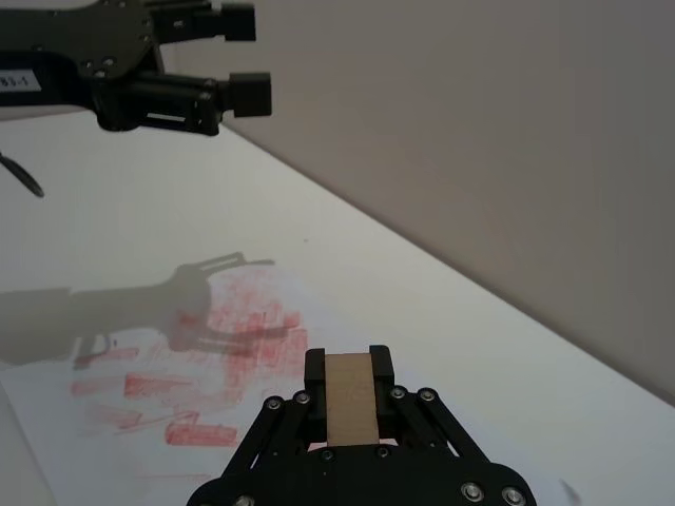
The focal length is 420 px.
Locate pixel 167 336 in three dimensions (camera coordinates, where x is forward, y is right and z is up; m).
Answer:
(0.296, -0.121, -0.060)

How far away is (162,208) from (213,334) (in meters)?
0.18

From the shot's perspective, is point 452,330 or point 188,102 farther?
point 452,330

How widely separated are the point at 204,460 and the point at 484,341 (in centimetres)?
21.1

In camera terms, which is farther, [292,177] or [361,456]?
[292,177]

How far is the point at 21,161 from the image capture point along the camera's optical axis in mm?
488

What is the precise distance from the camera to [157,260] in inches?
14.06

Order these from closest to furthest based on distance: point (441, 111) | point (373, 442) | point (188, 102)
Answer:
point (373, 442) → point (188, 102) → point (441, 111)

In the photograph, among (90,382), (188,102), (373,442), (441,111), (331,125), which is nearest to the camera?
(373,442)

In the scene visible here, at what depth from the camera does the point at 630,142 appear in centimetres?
25.9

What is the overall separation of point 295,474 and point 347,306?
9.08 inches

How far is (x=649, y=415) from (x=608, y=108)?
0.20 meters

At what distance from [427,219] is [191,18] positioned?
0.890ft

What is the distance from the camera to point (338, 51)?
422mm

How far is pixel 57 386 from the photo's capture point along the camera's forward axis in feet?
0.85

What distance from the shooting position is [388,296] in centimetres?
34.4

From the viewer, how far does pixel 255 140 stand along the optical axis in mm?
580

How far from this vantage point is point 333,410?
0.464 feet

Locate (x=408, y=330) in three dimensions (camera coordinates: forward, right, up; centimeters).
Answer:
(31.8, 5.5, -5.9)

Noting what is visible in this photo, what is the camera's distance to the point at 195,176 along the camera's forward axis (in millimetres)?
468

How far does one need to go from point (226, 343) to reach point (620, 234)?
0.28 metres

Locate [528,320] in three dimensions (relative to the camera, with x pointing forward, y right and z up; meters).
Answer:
(0.336, 0.156, -0.055)
